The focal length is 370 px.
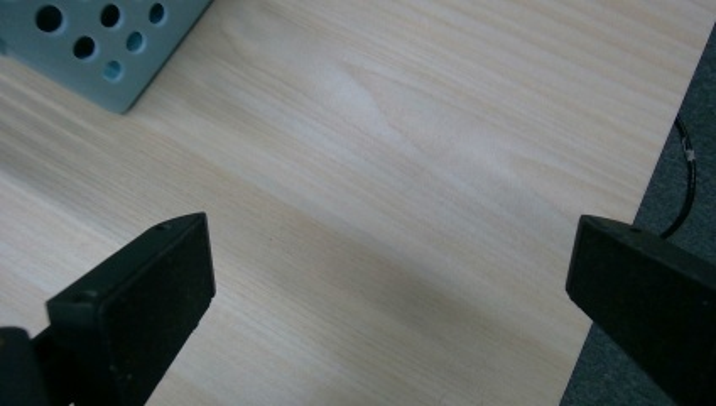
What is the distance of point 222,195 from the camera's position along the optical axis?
159 mm

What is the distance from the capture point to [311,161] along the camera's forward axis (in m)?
0.162

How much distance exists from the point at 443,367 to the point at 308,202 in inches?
3.44

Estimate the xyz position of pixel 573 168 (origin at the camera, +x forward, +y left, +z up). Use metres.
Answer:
(0.160, -0.095, 0.015)

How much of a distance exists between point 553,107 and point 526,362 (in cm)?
11.1

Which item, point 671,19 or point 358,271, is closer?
point 358,271

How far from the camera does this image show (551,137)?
0.535 ft

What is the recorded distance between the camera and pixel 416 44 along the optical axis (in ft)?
0.565

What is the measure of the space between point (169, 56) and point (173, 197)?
0.224ft

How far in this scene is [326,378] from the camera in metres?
0.146

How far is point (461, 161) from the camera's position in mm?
161

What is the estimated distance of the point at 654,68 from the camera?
6.65 inches

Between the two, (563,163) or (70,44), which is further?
(563,163)

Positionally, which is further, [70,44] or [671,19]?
[671,19]

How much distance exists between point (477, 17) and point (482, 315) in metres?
0.137

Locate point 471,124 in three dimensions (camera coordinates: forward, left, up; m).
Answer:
(0.164, -0.051, 0.035)

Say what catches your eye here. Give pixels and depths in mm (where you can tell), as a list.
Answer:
- black cable [691, 183]
- basket [102, 46]: 137 mm

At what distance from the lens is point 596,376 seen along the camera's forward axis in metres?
0.760
